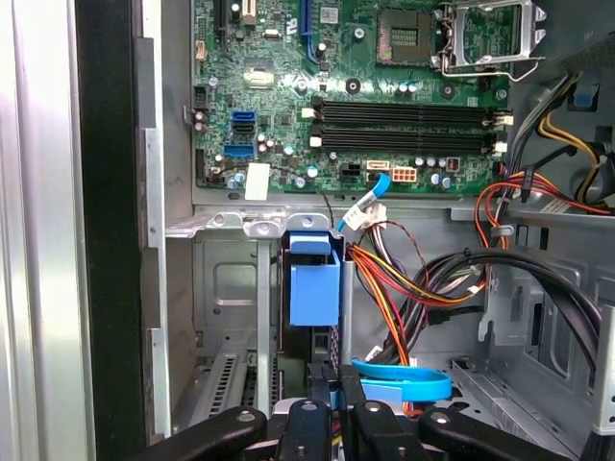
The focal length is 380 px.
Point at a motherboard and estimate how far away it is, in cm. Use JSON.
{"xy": [328, 91], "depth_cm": 29.0}
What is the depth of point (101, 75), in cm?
13.1
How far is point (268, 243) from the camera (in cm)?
16.1
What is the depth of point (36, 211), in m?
0.132
